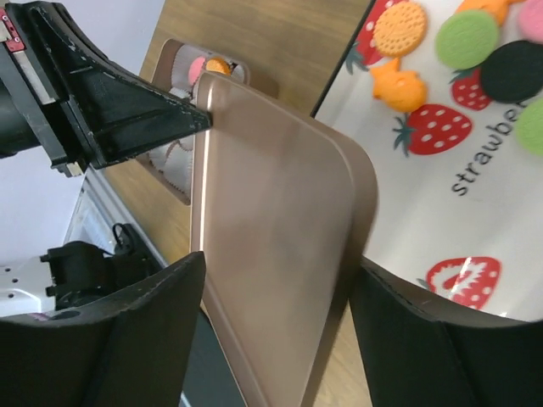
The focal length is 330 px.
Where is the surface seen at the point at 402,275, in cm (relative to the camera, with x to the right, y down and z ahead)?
(11.5, 6.3, 29.9)

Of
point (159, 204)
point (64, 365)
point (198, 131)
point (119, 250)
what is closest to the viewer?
point (64, 365)

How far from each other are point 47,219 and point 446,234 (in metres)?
0.78

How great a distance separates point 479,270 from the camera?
0.26m

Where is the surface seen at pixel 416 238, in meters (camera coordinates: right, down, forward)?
(0.125, 0.028, 0.293)

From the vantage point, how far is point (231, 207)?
244mm

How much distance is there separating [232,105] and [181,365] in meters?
0.16

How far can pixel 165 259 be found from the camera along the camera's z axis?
551mm

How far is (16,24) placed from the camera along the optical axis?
17.7cm

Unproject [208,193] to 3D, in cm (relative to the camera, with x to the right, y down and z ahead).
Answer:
(-5.8, -1.1, 28.9)

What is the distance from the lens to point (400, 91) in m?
0.29

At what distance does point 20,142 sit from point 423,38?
12.73 inches

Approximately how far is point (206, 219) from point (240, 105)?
0.417 feet

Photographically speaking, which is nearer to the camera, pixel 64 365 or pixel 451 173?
pixel 64 365

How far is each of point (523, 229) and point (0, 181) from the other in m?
0.80

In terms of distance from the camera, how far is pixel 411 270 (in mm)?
295

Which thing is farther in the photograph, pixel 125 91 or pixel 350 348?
pixel 350 348

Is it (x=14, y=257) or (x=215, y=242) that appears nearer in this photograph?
(x=215, y=242)

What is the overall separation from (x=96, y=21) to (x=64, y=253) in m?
0.40

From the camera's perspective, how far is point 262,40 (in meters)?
0.42

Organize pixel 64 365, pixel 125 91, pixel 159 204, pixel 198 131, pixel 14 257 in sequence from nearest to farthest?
pixel 64 365 → pixel 125 91 → pixel 198 131 → pixel 159 204 → pixel 14 257

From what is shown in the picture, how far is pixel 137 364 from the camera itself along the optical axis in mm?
78

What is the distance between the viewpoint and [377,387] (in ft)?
0.32
